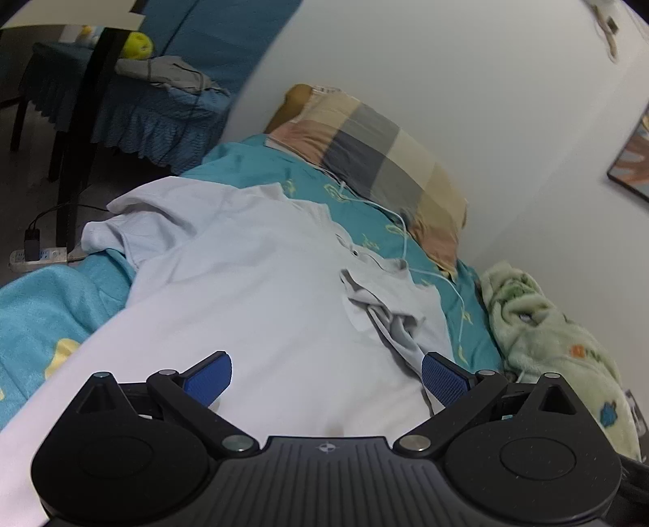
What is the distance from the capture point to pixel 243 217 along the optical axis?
0.37 m

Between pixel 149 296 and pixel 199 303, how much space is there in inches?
1.71

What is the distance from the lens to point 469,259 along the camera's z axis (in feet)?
4.54

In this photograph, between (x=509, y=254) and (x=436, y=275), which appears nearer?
(x=436, y=275)

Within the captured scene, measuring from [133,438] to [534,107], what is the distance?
152.9 cm

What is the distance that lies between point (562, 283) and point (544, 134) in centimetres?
69.6

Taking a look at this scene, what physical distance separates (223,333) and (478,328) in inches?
26.95

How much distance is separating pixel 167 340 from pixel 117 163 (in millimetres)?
1094

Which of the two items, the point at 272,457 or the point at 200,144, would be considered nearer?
the point at 272,457

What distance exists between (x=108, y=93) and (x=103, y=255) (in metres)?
0.68

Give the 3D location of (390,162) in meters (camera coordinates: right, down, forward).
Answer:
(0.199, -0.380, 0.883)

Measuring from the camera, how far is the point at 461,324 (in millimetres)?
674

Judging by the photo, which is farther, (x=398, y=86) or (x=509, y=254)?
(x=509, y=254)

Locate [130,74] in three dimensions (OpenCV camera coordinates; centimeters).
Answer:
(-50.6, -53.7, 51.0)

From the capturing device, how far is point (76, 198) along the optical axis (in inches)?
19.94

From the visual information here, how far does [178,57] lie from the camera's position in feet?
2.43

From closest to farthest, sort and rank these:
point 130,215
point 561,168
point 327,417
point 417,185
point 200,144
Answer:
point 327,417, point 130,215, point 200,144, point 417,185, point 561,168

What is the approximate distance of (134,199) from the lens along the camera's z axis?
1.071 feet

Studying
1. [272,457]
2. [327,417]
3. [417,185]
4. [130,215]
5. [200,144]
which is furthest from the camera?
[417,185]

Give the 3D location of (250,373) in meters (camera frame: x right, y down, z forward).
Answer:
(-0.059, 0.069, 0.222)

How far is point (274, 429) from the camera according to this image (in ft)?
0.65

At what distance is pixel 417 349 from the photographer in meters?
0.36

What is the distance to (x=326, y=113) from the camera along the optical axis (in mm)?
834
